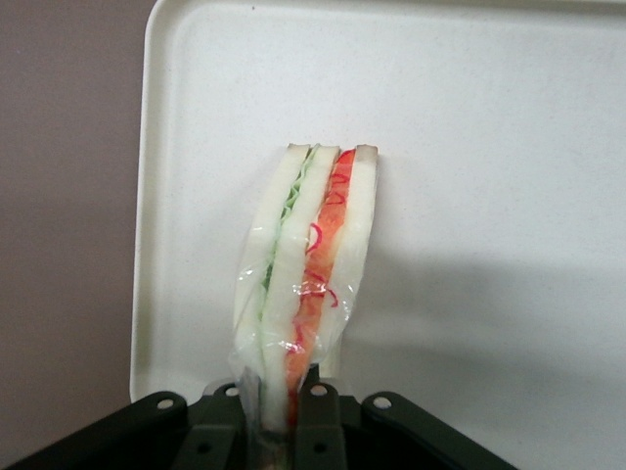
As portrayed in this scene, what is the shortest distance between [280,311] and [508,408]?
0.504 ft

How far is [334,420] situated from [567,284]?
0.529 ft

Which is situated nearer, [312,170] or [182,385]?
[312,170]

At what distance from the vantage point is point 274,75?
0.20 metres

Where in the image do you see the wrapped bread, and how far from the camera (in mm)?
[308,264], 152 mm

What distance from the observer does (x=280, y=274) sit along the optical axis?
14.9 cm

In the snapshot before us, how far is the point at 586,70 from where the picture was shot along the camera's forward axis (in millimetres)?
183

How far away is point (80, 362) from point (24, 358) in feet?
0.13

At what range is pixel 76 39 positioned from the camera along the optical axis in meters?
0.22

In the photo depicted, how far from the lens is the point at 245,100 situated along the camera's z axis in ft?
0.68

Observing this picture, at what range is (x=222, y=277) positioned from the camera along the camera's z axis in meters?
0.22

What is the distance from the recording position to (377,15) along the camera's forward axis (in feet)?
0.63

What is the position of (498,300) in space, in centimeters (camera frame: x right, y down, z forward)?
(9.8, 3.2, 20.2)

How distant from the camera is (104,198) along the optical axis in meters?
0.23

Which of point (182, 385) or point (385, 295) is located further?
point (182, 385)

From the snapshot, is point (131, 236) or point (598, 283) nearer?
point (598, 283)

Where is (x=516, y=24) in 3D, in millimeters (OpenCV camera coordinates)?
(98, -105, 184)

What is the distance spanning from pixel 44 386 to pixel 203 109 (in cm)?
21.1
